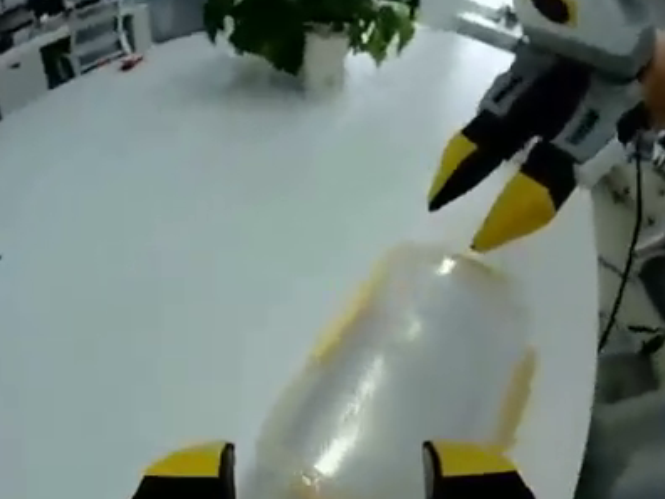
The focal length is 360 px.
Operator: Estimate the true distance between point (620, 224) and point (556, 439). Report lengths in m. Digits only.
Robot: 2.430
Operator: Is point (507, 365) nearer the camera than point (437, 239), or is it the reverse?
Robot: point (507, 365)
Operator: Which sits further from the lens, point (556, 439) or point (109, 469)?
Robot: point (556, 439)
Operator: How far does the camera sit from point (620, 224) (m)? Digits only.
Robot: 1.834
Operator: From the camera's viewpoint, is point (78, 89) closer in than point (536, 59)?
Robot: no
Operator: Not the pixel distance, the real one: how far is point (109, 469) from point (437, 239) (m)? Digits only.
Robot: 0.348
